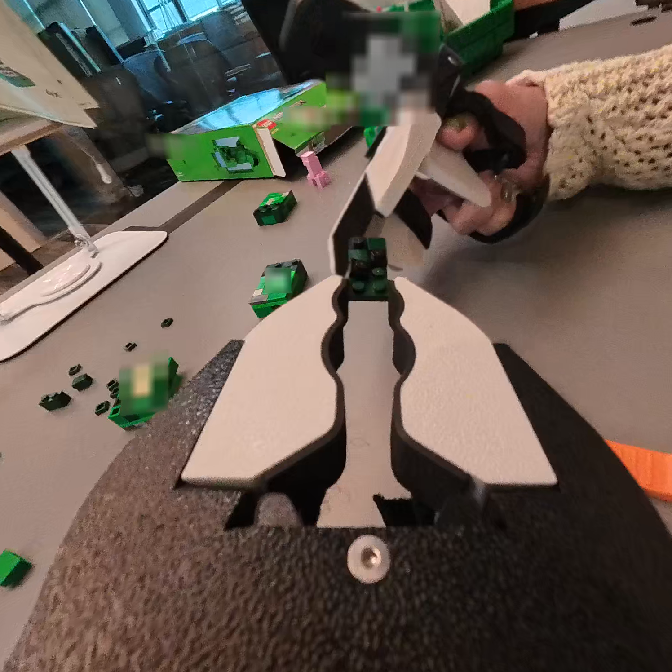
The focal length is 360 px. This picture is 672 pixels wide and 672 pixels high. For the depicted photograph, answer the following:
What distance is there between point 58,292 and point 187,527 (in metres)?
0.50

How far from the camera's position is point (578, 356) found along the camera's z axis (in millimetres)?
176

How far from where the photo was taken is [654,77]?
0.19 metres

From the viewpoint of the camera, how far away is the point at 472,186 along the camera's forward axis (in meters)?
0.16

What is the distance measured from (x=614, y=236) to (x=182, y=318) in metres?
0.34

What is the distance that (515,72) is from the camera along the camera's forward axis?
521 millimetres

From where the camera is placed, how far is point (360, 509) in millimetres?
167

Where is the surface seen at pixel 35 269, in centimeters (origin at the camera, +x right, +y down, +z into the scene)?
(-107.0, -25.3, 138.1)

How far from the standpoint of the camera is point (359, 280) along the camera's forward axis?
0.461 ft

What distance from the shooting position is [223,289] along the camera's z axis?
345 mm

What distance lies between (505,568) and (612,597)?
0.01m

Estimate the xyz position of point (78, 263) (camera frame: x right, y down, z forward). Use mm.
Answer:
(-323, -96, 481)

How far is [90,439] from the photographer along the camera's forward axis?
0.26 metres

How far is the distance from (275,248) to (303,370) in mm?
304

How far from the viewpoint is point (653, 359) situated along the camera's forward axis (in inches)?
6.36

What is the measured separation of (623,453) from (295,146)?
1.541 feet

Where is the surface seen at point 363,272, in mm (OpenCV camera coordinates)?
(11, -26, 141)

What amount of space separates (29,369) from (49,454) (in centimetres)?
13.5
